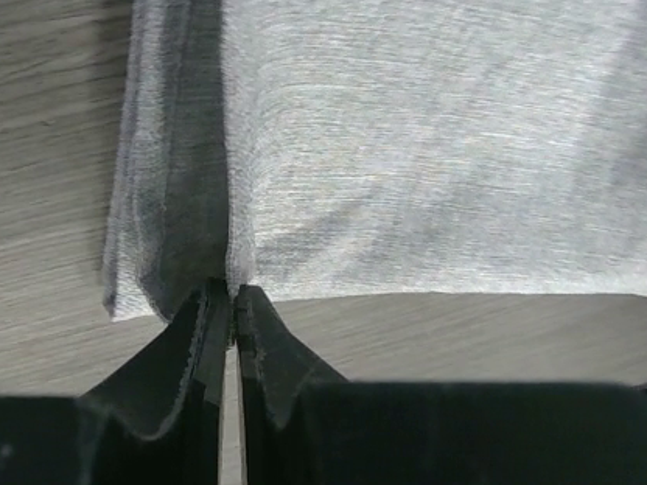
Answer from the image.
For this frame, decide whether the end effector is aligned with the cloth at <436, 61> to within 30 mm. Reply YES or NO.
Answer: NO.
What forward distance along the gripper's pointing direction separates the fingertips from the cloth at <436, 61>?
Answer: 47 mm.
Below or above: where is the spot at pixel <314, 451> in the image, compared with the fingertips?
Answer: Below.
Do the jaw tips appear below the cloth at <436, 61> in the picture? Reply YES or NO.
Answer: YES.
